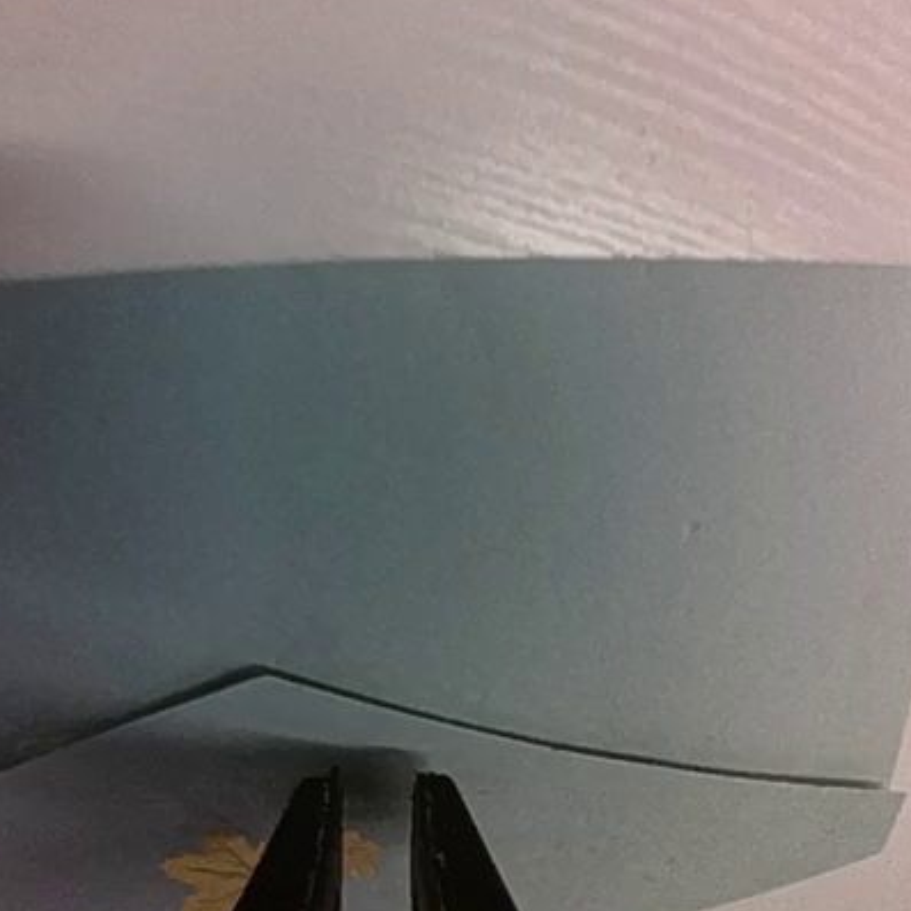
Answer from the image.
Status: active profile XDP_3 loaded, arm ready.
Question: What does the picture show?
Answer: A robot's dark gripper fingers are near a grey-teal paper item, which looks like an envelope with a leaf design, on a pale wood-grained surface.

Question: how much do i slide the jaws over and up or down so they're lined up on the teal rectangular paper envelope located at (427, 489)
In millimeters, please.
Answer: The in-plane displacement between the gripper axis and the teal rectangular paper envelope located at (427, 489) amounts to 6 millimetres right and 35 millimetres up.

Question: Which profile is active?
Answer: XDP_3

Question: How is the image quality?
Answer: Dim, grainy and slightly soft

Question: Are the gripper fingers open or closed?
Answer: The gripper fingers are open, with a gap between their tips.

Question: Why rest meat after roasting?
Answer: Resting helps the meat hold on to its juices when it is cut.

